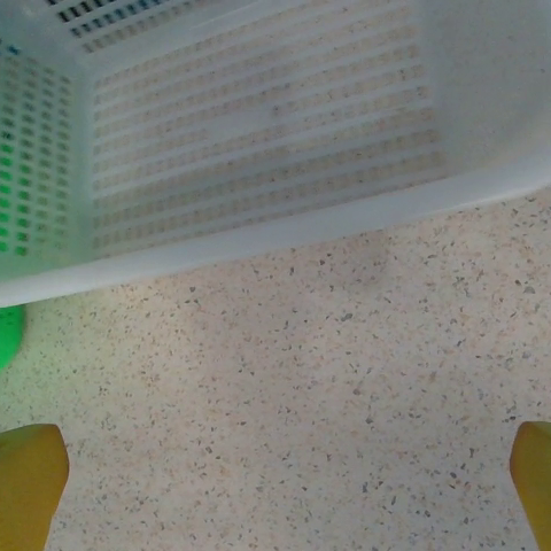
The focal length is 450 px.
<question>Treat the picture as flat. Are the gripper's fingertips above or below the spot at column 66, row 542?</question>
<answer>Above</answer>
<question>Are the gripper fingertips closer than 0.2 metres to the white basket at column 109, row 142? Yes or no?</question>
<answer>No</answer>
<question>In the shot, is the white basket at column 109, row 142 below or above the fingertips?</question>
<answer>Above</answer>
